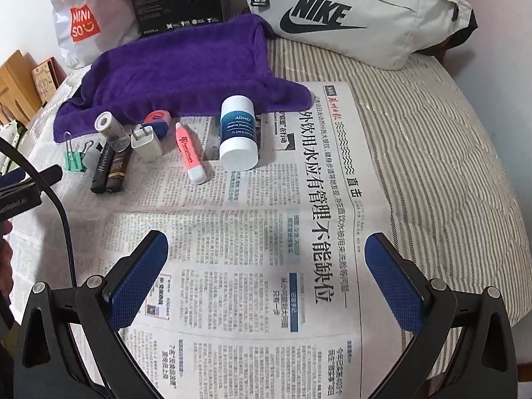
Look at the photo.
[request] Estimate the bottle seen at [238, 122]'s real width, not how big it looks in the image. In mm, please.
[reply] Around 33 mm, I'd say.
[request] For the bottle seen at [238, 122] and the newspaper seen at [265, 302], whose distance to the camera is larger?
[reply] The bottle is further away.
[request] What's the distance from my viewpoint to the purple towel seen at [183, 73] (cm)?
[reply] 32.2 cm, roughly.
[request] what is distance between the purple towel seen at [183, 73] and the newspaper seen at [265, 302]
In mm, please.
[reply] Approximately 326 mm.
